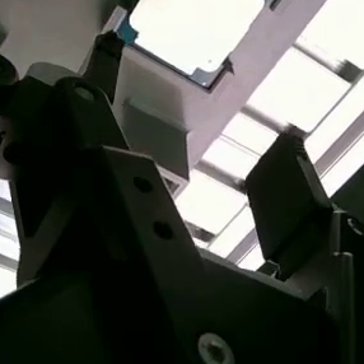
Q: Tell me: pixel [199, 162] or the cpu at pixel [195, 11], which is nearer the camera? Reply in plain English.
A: I'd say the cpu at pixel [195, 11].
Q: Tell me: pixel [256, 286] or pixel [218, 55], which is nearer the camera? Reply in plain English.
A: I'd say pixel [256, 286].
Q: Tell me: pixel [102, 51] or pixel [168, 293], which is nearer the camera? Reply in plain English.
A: I'd say pixel [168, 293].
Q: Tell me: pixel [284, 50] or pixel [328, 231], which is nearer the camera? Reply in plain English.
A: I'd say pixel [328, 231].
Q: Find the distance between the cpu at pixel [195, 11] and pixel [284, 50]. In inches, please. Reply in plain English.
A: About 2 inches, straight-line.
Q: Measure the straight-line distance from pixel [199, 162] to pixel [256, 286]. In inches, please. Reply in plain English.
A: About 7 inches, straight-line.
